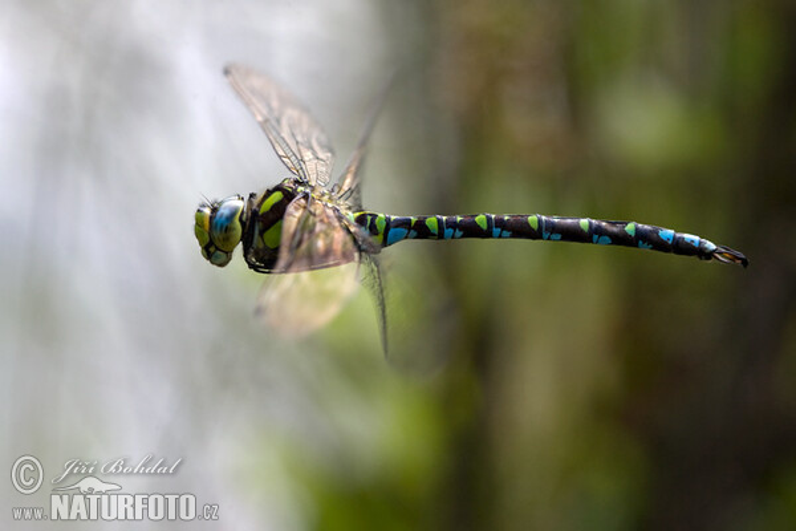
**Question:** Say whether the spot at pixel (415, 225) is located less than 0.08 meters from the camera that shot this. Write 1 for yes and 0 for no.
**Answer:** 0

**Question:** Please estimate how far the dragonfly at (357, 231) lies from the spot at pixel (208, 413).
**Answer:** Roughly 0.062 meters.

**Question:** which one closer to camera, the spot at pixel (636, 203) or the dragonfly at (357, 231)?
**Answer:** Closer: the dragonfly at (357, 231)

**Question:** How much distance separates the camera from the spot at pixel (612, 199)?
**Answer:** Maybe 0.205 meters.

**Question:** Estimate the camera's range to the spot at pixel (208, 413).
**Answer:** I'd estimate 0.192 meters.

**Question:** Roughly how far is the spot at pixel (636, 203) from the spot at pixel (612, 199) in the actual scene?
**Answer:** About 0.004 meters, straight-line.

